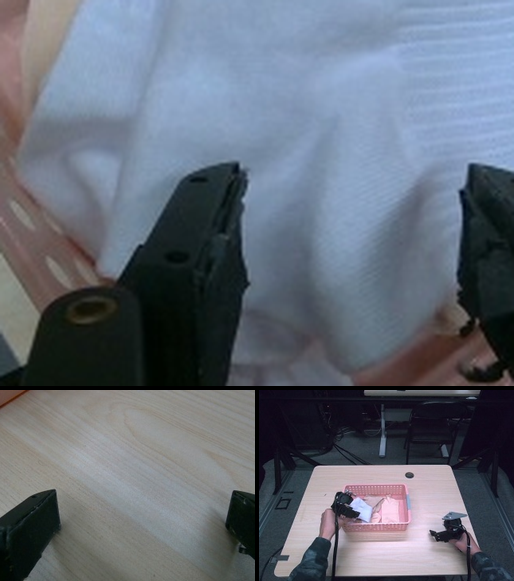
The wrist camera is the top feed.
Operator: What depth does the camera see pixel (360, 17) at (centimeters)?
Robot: 11.4
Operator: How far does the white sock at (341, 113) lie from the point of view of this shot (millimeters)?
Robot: 112
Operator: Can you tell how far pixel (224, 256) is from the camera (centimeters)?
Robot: 8.0
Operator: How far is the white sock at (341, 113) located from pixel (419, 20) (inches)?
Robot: 1.0
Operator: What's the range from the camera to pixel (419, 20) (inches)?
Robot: 4.6
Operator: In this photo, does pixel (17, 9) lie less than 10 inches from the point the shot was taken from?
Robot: yes
